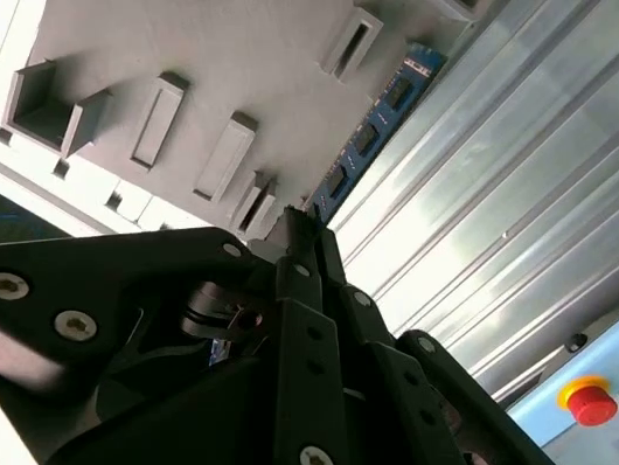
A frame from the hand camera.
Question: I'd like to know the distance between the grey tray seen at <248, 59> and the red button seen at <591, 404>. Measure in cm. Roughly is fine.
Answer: 33 cm

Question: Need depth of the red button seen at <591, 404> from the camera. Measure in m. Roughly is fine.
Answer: 0.32 m

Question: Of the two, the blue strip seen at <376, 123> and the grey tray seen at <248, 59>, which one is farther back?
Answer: The grey tray

